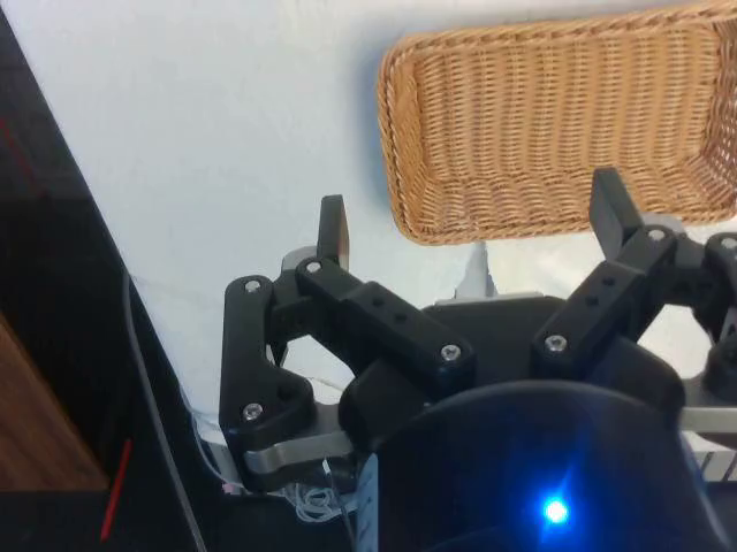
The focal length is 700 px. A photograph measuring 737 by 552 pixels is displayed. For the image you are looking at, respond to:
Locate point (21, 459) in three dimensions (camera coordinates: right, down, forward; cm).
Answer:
(-52.3, 25.6, 105.8)

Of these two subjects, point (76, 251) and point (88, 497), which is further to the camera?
point (76, 251)

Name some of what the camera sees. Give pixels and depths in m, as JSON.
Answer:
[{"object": "basket", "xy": [553, 128], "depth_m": 0.594}, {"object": "white desk", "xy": [230, 128], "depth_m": 0.612}]

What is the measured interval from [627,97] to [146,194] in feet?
1.427

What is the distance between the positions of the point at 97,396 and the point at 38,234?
1.706 feet

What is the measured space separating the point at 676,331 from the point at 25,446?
35.40 inches

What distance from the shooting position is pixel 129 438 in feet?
3.877

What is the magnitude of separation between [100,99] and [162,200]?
0.366 ft

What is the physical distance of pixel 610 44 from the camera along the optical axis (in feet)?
1.777

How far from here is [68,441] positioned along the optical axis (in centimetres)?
102.3

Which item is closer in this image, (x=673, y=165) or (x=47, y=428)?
(x=673, y=165)

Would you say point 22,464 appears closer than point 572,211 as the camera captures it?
No

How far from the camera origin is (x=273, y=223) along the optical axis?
69.0 cm

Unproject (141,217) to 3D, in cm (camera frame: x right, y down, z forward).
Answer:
(-22.4, -6.9, 68.7)

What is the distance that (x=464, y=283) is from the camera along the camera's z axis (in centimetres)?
73.7

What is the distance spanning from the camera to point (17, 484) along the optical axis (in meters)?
1.110

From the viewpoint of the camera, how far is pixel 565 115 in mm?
585

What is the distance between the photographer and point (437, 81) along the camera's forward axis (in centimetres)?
56.4
